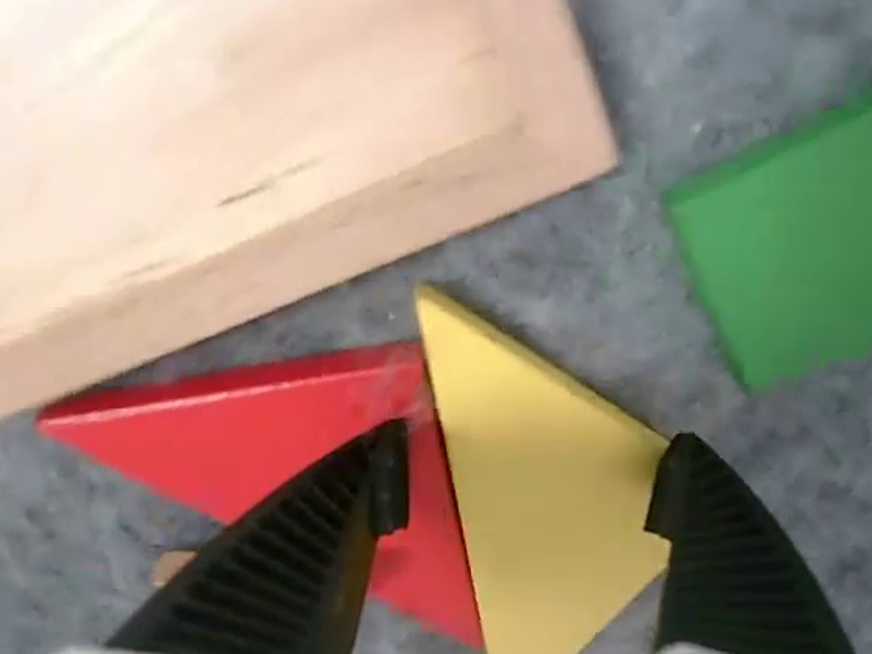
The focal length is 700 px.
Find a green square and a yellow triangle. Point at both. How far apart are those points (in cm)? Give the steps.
Green square: at (810, 233), depth ≈ 10.4 cm
Yellow triangle: at (551, 465), depth ≈ 12.6 cm
Difference in the image plane ≈ 5.2 cm
Depth difference = 12.6 - 10.4 = 2.2 cm
Distance = √(difference in the image plane² + depth difference²) = √(5.2² + 2.2²) = 5.6 cm
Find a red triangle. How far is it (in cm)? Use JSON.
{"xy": [219, 438], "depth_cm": 12.3}
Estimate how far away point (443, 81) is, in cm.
10.2
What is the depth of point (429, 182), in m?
0.102
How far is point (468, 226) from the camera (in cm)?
10.4
